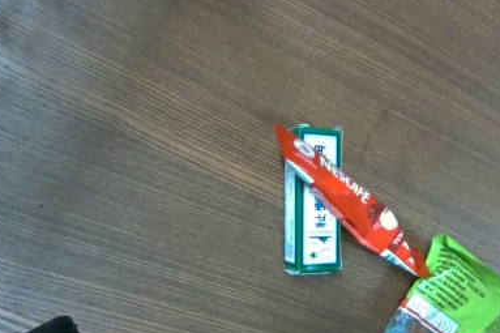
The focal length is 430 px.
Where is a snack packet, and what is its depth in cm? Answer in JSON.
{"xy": [362, 213], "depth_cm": 28.3}
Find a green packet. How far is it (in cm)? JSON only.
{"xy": [460, 306], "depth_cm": 31.4}
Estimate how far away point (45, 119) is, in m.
0.250
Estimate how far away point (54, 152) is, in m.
0.251
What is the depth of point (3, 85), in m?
0.243
